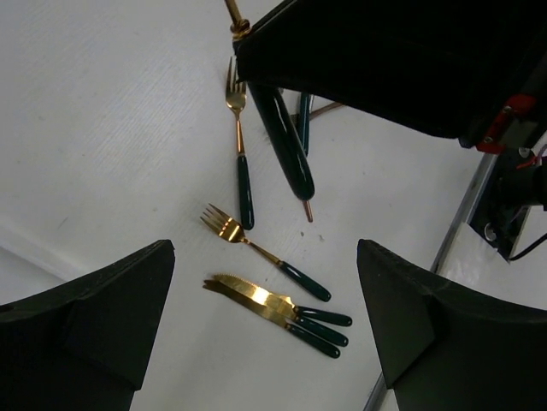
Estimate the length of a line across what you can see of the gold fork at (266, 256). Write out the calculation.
Actual span ≈ 18.5 cm
Opposite edges: (204, 212), (328, 300)
Apparent span = sqrt((328 - 204)^2 + (300 - 212)^2) = 152 px
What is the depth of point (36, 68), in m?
0.309
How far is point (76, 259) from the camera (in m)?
0.316
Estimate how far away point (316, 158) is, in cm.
42.4
